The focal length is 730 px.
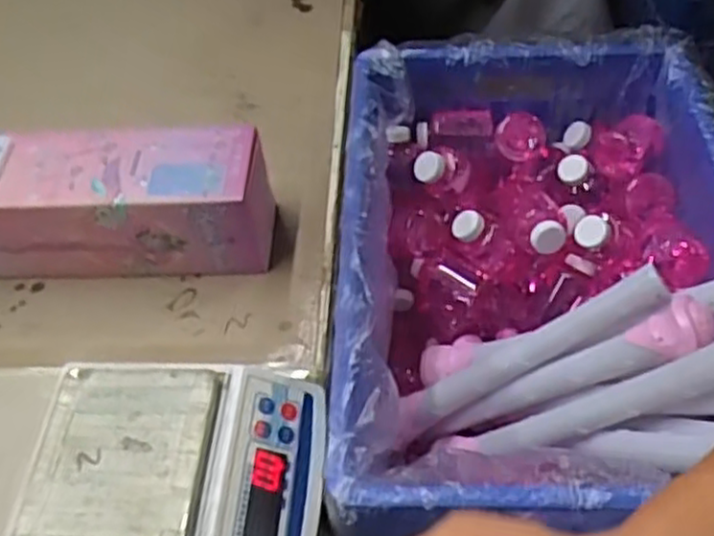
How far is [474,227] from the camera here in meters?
0.749

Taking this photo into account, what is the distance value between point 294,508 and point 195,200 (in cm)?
27.7

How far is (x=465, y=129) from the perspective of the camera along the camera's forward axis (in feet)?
2.705

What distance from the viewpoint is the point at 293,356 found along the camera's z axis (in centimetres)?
67.4

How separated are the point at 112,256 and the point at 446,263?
34.4cm

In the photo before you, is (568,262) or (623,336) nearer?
(623,336)

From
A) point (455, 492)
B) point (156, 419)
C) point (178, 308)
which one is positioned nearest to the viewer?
point (455, 492)

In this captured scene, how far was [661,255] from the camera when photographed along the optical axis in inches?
26.82

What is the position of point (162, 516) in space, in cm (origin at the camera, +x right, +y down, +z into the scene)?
(-13.7, 17.5, 52.2)

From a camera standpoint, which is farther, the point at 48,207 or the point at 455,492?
the point at 48,207

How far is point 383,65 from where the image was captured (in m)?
0.786

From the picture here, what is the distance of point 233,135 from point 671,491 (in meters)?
0.498

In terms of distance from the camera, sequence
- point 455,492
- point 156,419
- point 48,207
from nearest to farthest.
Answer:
point 455,492, point 156,419, point 48,207

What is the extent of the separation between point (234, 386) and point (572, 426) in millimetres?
290

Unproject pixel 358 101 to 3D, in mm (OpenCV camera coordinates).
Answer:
(3, -166, 720)

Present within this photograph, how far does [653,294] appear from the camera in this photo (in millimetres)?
608

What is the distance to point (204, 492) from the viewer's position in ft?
1.773

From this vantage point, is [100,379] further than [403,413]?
No

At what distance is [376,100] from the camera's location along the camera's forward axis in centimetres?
74.0

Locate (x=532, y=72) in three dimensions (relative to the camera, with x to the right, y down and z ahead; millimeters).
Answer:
(196, -218, 799)

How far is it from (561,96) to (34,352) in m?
0.619

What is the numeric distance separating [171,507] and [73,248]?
0.308 meters

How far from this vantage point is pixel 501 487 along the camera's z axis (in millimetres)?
496
